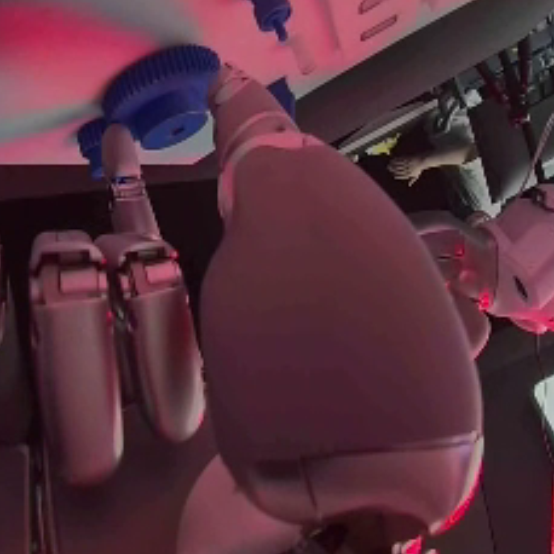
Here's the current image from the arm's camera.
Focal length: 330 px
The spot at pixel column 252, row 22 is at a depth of 12 cm.
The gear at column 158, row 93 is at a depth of 12 cm.
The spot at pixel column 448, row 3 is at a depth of 18 cm.
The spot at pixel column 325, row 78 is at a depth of 24 cm.
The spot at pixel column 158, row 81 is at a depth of 11 cm.
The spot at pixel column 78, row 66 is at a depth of 9 cm.
